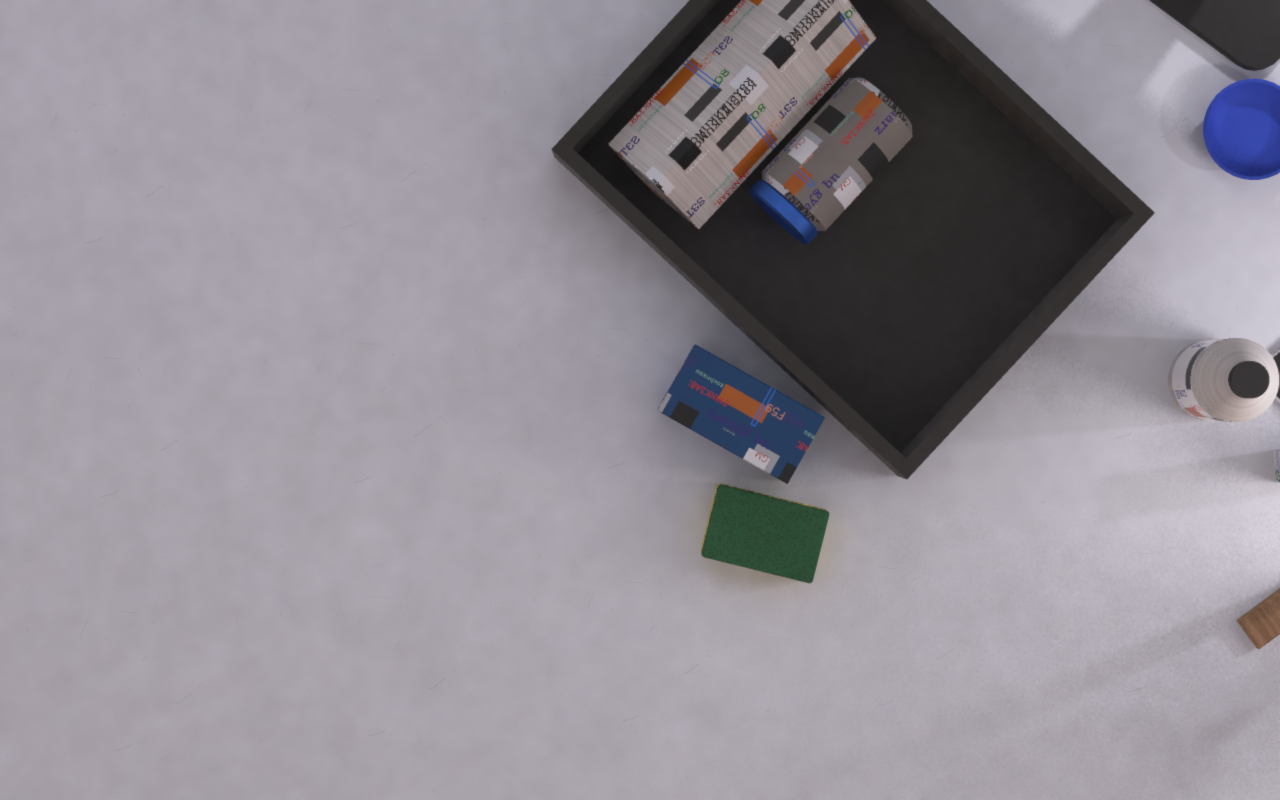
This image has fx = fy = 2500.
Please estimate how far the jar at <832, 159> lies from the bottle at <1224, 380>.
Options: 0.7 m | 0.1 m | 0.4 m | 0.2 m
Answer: 0.4 m
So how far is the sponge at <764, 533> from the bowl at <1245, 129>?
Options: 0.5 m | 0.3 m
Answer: 0.5 m
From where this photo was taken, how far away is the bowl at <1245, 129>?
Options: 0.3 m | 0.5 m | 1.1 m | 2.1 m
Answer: 2.1 m
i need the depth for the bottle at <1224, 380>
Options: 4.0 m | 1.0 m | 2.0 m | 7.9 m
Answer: 2.0 m
